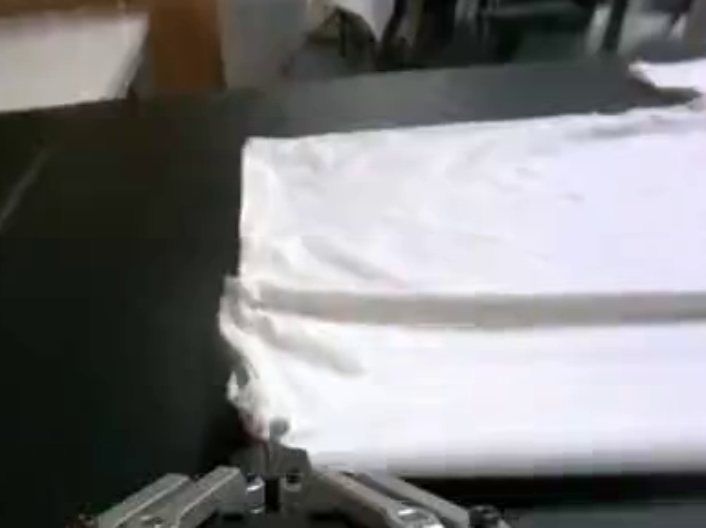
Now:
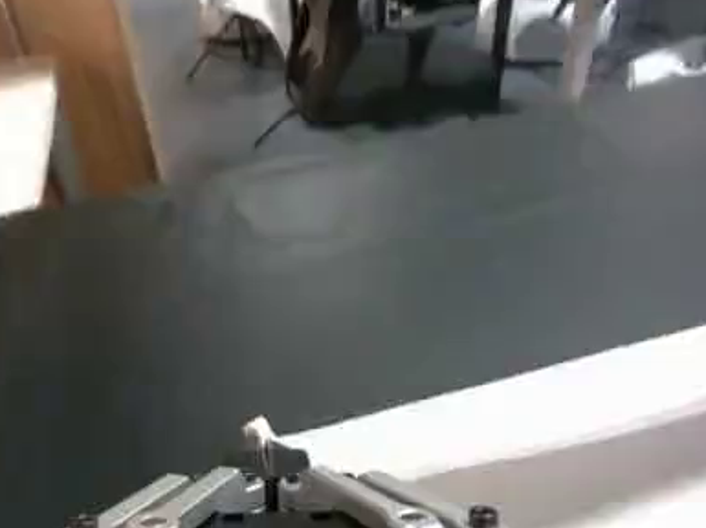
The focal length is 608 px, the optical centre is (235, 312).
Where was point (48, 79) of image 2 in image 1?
[141, 21]
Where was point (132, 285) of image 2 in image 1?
[177, 155]
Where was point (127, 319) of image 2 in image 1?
[166, 177]
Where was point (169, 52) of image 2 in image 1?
[269, 44]
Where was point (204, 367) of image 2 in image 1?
[223, 211]
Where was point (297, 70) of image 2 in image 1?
[387, 58]
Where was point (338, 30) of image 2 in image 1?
[431, 17]
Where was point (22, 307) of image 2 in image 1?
[80, 163]
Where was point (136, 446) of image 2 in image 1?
[151, 255]
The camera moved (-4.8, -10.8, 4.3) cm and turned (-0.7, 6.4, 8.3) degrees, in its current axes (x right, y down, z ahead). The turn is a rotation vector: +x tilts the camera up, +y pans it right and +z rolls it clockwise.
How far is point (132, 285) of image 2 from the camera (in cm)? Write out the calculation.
In image 1: (177, 155)
Lens distortion: small
Without the rotation = (177, 155) rotated by (0.7, -6.4, -8.3) degrees = (84, 159)
Shift in y = 159 - 285 = -126 px
Pixels from centre = 159 - 312 = -153 px
Depth = (focal length · move down - pixels from centre · move ahead) / shift = (608 · (-10.8) - (-153) · 4.3) / (-126) = (-6566.4 - (-657.9)) / (-126) = -5908.5 / (-126) = 46.9 cm
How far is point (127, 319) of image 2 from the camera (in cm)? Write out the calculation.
In image 1: (166, 177)
Lens distortion: small
Without the rotation = (166, 177) rotated by (0.7, -6.4, -8.3) degrees = (76, 183)
Shift in y = 183 - 319 = -136 px
Pixels from centre = 183 - 312 = -129 px
Depth = (focal length · move down - pixels from centre · move ahead) / shift = (608 · (-10.8) - (-129) · 4.3) / (-136) = (-6566.4 - (-554.7)) / (-136) = -6011.7 / (-136) = 44.2 cm
